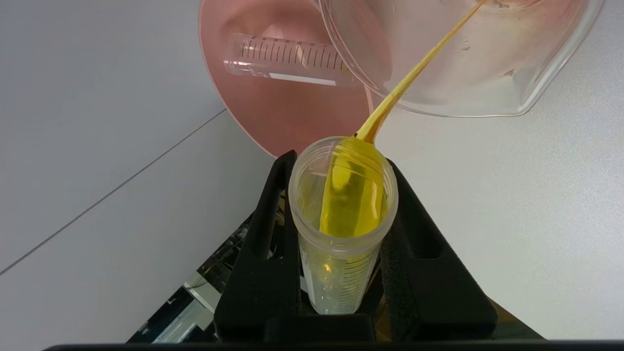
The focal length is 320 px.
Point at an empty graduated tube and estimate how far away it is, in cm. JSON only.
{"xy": [287, 58], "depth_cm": 22.7}
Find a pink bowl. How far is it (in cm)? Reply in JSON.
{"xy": [273, 111], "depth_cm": 28.4}
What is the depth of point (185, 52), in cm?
31.5
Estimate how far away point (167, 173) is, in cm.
41.2
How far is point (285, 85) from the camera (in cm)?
28.3
